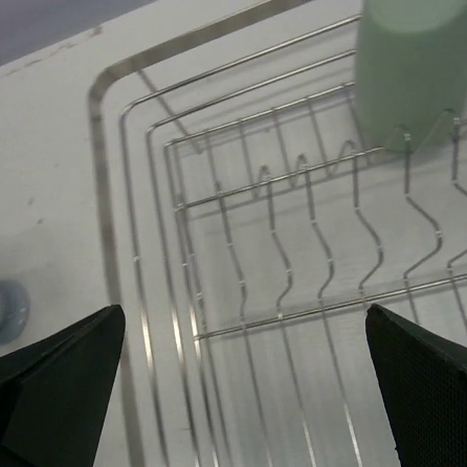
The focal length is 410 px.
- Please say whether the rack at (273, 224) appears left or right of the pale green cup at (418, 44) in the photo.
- left
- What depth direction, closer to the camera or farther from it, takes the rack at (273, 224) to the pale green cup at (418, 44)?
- closer
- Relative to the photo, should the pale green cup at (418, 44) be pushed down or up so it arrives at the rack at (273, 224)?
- down
